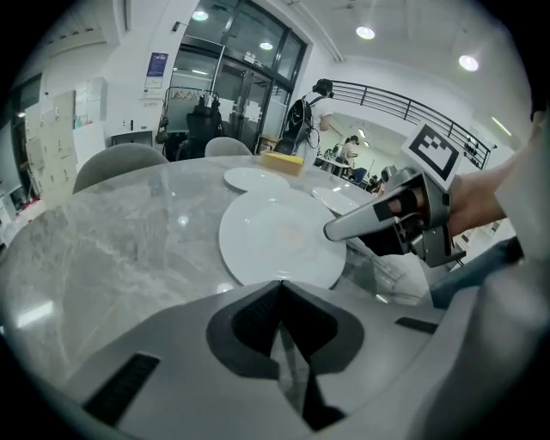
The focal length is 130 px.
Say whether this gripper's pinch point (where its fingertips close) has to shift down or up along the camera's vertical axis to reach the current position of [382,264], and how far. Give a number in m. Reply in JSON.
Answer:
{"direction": "down", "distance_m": 0.023}

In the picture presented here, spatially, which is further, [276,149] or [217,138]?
[276,149]

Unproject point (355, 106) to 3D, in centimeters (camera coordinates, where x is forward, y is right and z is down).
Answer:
(305.1, 251.6, -363.1)

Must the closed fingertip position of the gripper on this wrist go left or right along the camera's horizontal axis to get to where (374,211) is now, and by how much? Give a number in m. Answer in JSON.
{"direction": "right", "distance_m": 0.094}

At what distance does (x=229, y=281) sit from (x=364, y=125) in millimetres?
5370

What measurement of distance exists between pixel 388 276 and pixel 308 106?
149.3cm

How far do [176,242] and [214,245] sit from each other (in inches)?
1.67

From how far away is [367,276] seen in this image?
5.76 inches

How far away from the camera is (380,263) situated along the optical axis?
0.173 meters

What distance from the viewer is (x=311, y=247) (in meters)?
0.156

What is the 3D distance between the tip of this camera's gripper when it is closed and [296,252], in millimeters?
46

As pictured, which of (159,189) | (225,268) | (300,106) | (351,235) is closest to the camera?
(225,268)

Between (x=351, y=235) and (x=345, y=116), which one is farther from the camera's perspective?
(x=345, y=116)

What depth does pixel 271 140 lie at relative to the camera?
3.137 m

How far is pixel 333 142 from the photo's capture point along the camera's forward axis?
14.369 ft

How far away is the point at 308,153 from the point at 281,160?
1.102m

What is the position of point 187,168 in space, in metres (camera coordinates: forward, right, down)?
(0.286, -0.234, -0.130)

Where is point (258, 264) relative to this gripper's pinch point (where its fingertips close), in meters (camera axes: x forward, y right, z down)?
(0.022, -0.029, -0.004)

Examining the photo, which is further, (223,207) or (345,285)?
(223,207)

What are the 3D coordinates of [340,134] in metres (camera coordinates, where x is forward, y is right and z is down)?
(4.190, 2.408, -3.192)

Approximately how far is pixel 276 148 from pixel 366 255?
61.98 inches

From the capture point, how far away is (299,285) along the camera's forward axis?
0.096 meters

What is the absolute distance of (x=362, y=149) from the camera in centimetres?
397.8

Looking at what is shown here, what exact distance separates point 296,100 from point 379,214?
4.993 ft

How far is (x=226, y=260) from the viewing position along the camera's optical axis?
0.114m

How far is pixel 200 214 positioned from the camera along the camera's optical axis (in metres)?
0.163

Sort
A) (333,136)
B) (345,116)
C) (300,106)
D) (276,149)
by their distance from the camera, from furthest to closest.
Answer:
(333,136) > (345,116) > (276,149) > (300,106)
